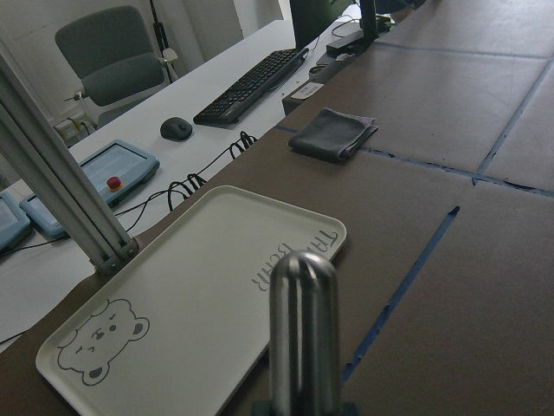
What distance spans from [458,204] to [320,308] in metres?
0.487

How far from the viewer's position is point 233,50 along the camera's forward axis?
1495 mm

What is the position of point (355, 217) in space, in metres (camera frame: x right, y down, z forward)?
(0.112, 0.010, 0.579)

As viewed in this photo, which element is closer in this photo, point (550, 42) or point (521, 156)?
point (521, 156)

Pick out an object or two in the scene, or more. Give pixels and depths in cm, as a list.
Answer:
- muddler (303, 329): 12.5 cm

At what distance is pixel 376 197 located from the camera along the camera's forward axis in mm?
600

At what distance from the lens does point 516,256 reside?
47.1 cm

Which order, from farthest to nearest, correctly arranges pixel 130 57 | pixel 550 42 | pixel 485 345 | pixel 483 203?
pixel 130 57
pixel 550 42
pixel 483 203
pixel 485 345

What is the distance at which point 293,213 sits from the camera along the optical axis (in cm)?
60.8

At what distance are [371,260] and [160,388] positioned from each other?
0.293m

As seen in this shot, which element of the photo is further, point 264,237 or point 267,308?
point 264,237

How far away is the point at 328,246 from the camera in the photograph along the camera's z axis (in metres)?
0.546

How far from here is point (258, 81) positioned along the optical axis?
1.183 m

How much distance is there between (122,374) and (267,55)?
3.793 feet

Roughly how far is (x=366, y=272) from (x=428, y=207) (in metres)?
0.140

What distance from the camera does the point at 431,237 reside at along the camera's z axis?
1.710 ft

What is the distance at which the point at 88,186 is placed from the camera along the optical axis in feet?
1.755

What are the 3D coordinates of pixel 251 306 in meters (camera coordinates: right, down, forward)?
(-0.032, 0.120, 0.503)
